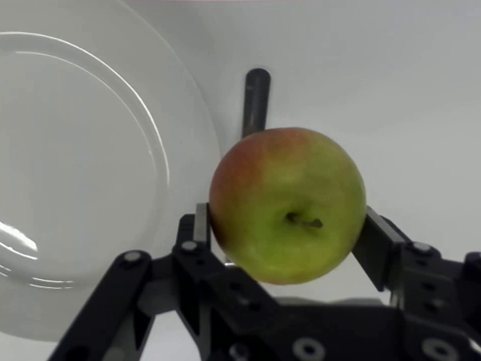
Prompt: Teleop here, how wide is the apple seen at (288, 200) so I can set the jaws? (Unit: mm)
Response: Looks like 65 millimetres.

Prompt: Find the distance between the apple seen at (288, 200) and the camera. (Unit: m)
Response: The camera is 0.134 metres from the apple seen at (288, 200).

